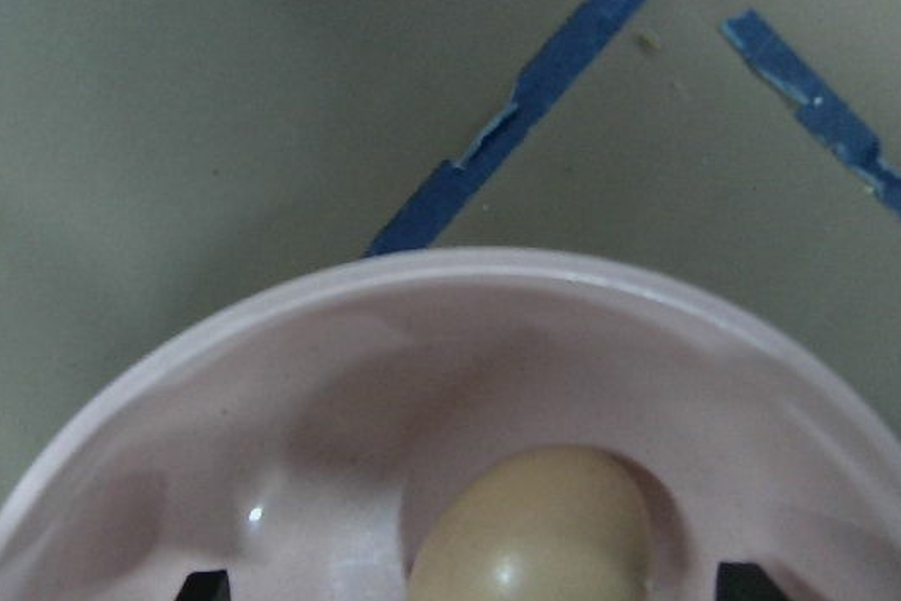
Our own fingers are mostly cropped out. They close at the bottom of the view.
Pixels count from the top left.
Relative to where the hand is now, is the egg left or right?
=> right
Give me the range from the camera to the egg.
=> ~14.9 cm
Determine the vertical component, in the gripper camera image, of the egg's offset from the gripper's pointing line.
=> 0.7 cm up
